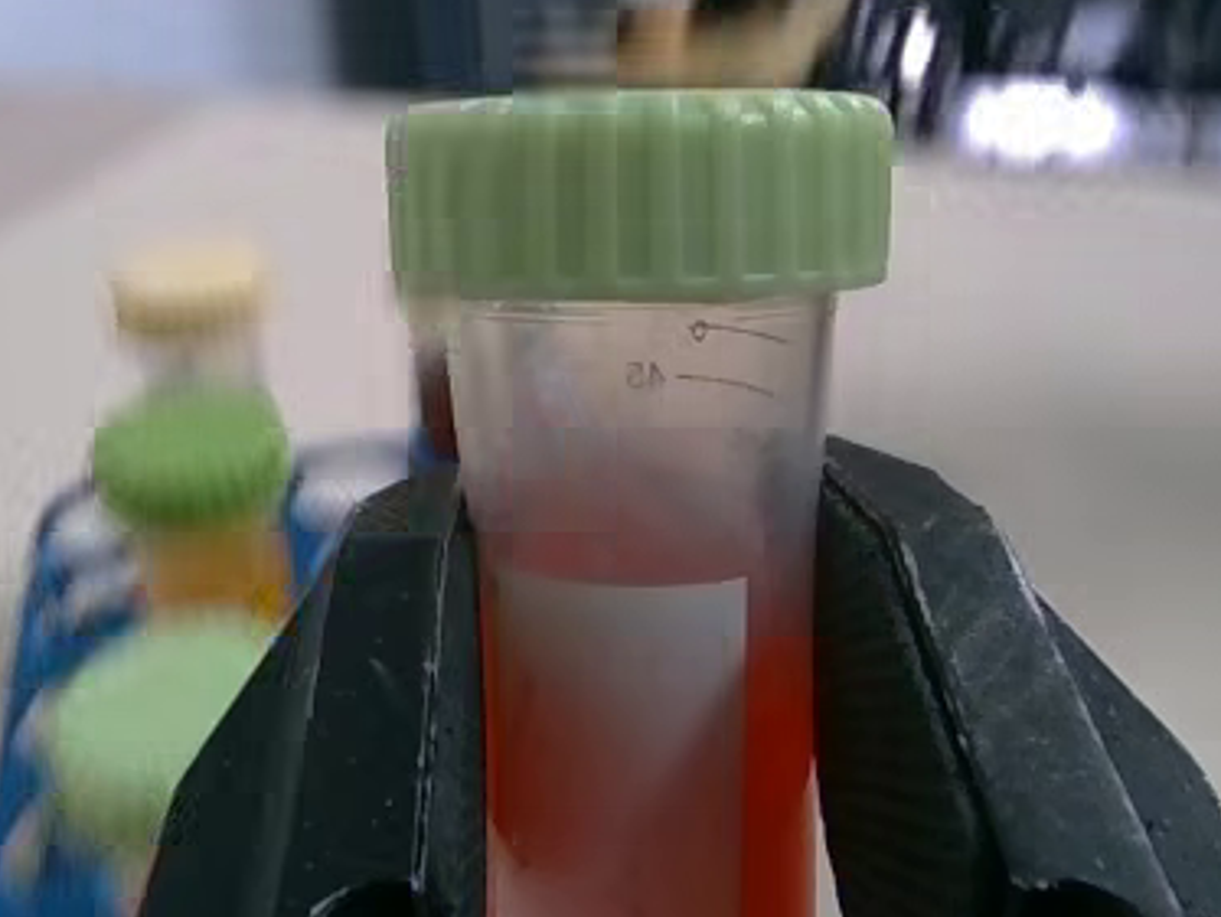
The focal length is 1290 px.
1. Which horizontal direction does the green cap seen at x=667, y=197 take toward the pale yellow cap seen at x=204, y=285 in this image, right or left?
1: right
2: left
2
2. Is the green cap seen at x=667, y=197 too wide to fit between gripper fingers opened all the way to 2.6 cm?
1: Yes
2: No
2
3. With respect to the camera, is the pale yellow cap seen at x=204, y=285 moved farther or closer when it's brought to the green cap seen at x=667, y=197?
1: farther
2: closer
2
